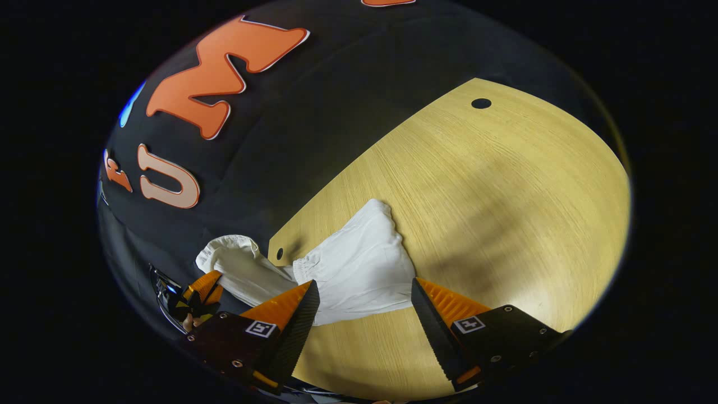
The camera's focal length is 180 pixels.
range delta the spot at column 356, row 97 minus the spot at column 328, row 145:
-102 millimetres.
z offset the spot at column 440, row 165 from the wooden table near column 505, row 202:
114 millimetres.
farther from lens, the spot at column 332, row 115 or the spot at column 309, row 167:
The spot at column 309, row 167.
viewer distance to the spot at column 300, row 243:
556 millimetres.
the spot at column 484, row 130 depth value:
265 millimetres.
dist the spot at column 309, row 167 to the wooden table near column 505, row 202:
497 millimetres.
